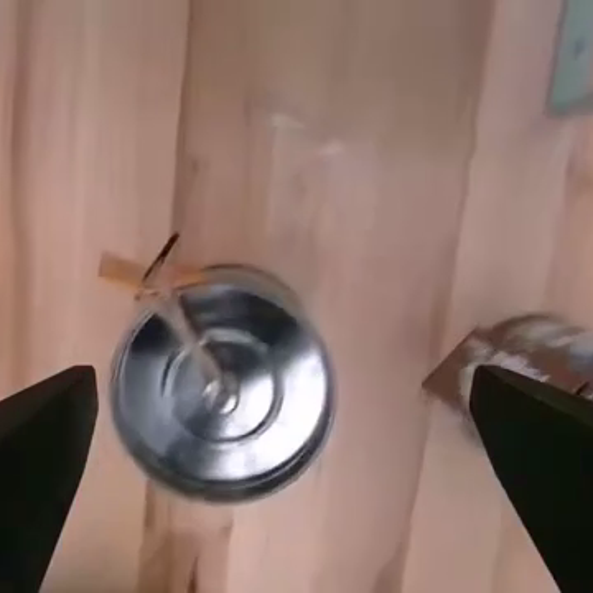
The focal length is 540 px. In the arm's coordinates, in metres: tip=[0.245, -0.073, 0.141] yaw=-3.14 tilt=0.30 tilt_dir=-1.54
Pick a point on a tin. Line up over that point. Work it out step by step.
Tin: pixel (223, 384)
Going straight down, the gripper lands at: (274, 347)
Offset right in the image ≈ -0.017 m
Offset up in the image ≈ -0.012 m
Image right, in the arm's axes = (cos(yaw), sin(yaw)) = (cos(-3.14), sin(-3.14)) = (-1.000, -0.002)
Image up, in the arm's axes = (-sin(yaw), cos(yaw)) = (0.002, -1.000)
Move = offset right · image right + offset up · image up = -0.017 · (-1.000, -0.002) + (-0.012) · (0.002, -1.000) = (0.017, 0.012) m
Goal = tip + move = (0.245, -0.073) + (0.017, 0.012) = (0.262, -0.061) m
Distance to move = √(0.017² + 0.012²) = 0.021 m
Lined up before the move (within 0.02 m)? 0.021 ≥ 0.02, so no
